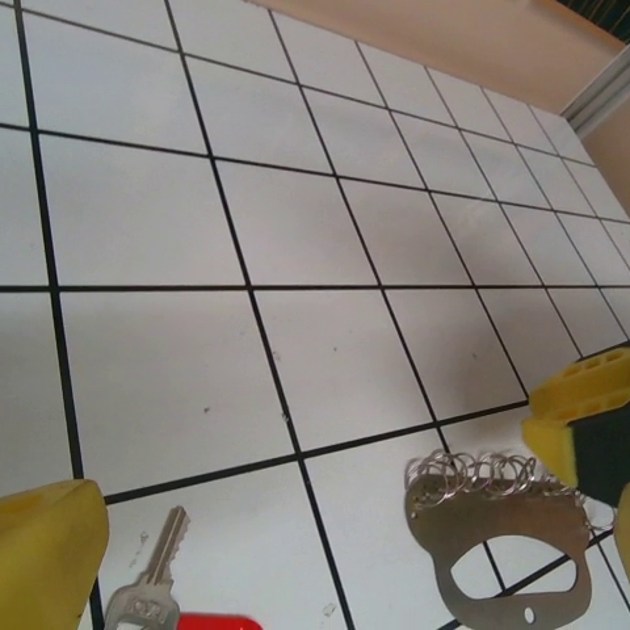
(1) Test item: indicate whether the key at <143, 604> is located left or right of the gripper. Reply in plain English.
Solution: left
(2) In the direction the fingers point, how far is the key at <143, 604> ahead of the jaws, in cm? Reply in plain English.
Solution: Looks like 5.8 cm.
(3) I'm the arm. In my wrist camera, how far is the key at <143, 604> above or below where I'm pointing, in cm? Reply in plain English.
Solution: Nudge it 11.3 cm down.
